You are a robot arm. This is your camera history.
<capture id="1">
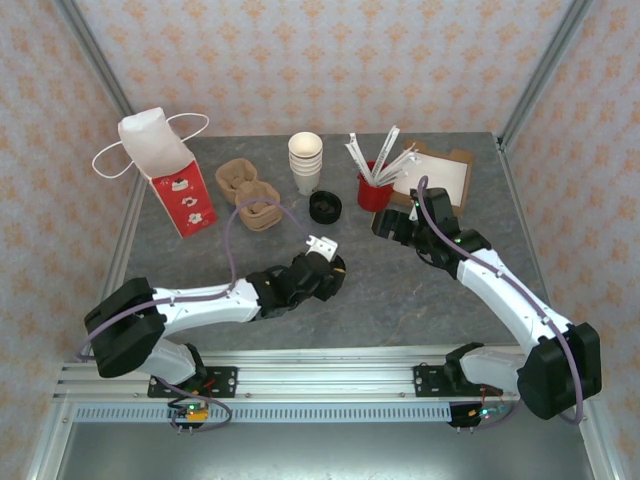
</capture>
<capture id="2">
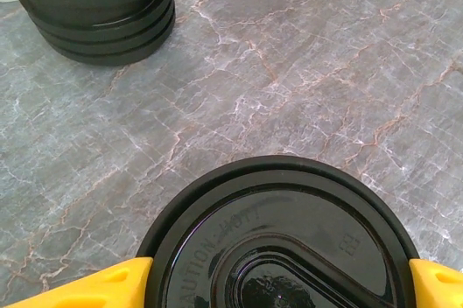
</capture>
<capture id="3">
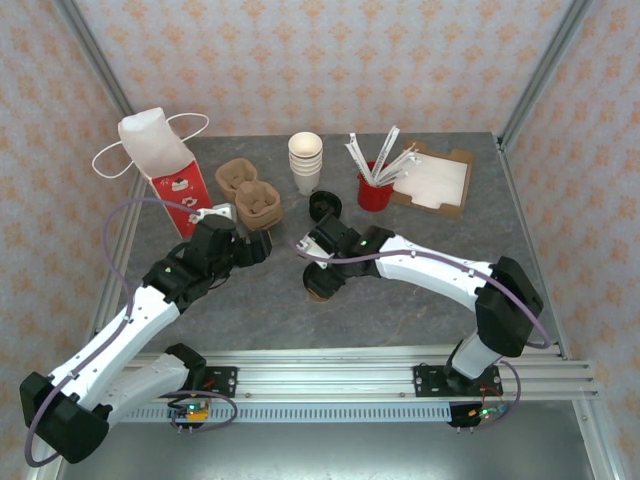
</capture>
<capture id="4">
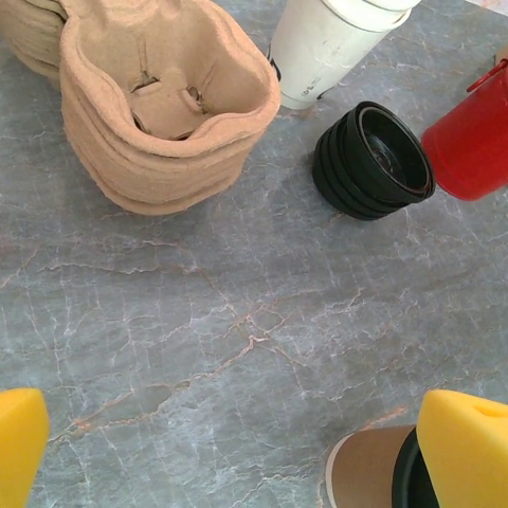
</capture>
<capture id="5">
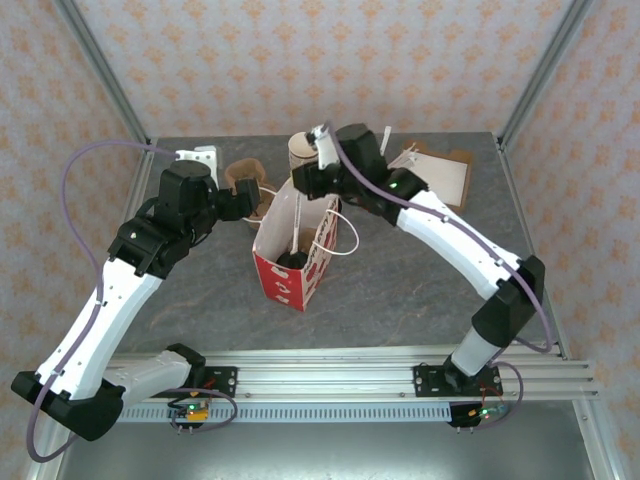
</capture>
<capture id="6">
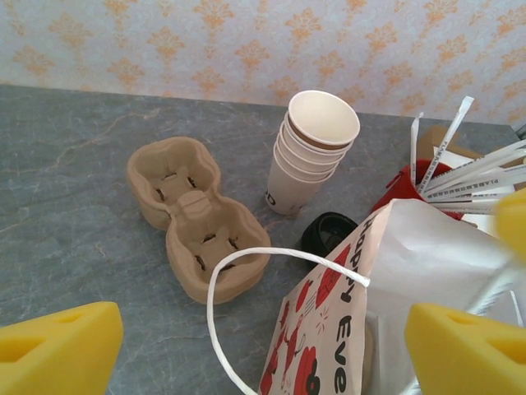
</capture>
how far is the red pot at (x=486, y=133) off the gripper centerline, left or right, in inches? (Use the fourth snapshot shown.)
right: 8.7

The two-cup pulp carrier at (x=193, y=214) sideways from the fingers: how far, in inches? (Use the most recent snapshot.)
left: 3.2

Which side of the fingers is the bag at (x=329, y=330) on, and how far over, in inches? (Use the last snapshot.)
right: 1.7

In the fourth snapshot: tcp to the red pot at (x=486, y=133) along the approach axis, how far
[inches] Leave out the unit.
12.0

